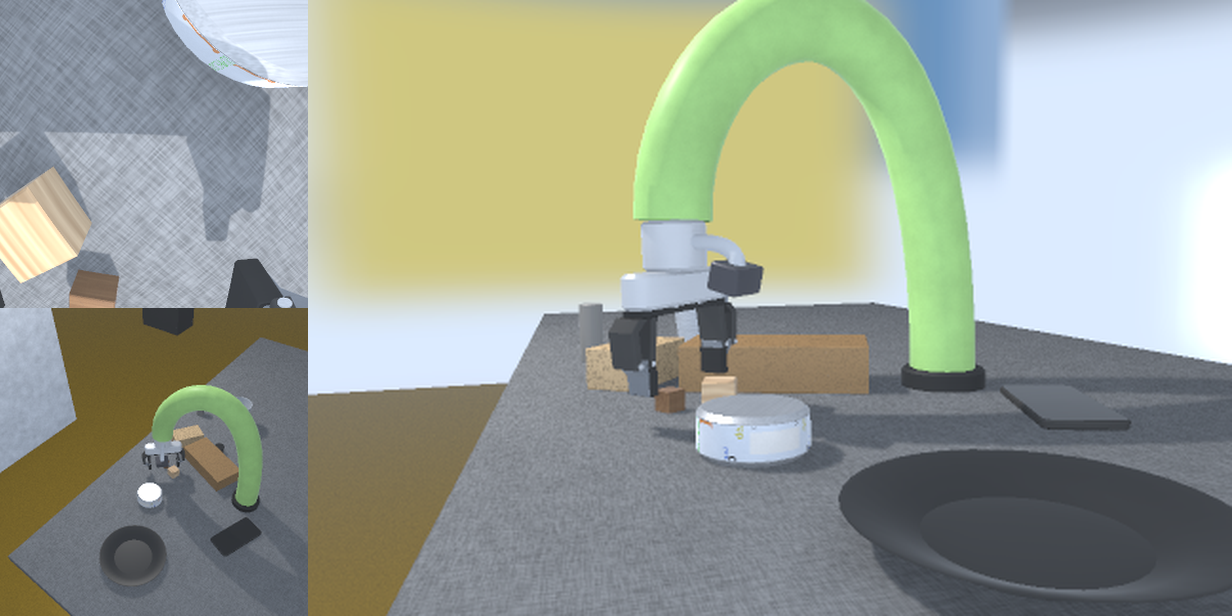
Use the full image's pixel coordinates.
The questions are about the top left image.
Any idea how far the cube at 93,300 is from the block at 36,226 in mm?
44

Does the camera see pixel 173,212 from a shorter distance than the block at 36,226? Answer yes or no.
No.

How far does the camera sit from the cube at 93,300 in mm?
107

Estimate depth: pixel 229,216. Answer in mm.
121

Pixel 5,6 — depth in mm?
101

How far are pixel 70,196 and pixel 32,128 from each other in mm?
34

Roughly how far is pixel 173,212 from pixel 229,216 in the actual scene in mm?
26

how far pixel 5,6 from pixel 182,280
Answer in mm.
153

